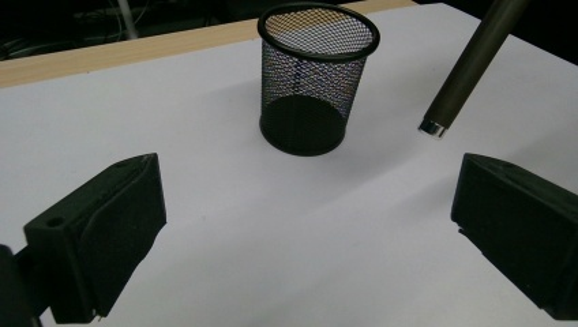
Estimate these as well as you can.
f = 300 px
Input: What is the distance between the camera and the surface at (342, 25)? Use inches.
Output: About 9.7 inches
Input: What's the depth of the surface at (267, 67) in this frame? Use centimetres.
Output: About 22.3 centimetres
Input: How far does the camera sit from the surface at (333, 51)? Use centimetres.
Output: About 26.3 centimetres
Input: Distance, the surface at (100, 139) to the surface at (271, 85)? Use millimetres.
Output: About 160 millimetres
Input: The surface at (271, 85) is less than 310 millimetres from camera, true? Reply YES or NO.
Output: YES
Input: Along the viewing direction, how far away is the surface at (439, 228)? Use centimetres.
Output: About 22.8 centimetres
